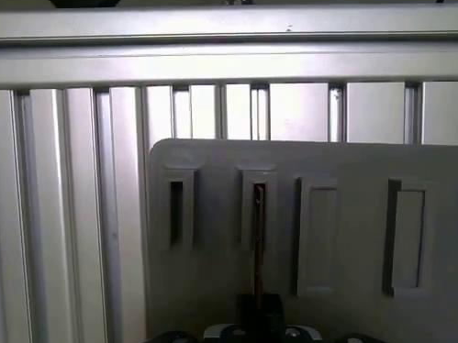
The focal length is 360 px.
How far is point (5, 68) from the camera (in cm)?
17.7
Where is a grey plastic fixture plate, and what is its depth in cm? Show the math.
Pixel: (370, 256)
Opposite edges: (331, 339), (337, 143)
Span in pixels = sqrt((337 - 331)^2 + (339 - 143)^2) = 196 px
Actual span: about 10.0 cm
Depth = focal length * actual span / span in pixels = 360 * 10.0 / 196 = 18.4 cm
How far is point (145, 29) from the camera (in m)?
0.176
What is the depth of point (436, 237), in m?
0.180
